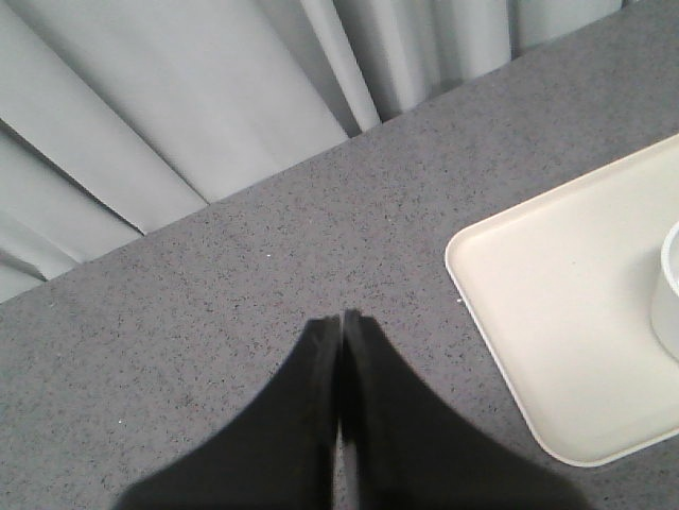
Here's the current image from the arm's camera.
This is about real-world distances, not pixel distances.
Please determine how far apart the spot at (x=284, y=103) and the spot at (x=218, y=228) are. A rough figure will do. 0.16 m.
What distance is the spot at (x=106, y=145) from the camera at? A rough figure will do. 0.53 m.
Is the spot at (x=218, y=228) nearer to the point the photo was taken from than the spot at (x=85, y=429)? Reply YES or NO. NO.
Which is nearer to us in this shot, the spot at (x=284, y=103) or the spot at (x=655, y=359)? The spot at (x=655, y=359).
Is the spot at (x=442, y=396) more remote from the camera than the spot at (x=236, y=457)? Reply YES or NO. YES.
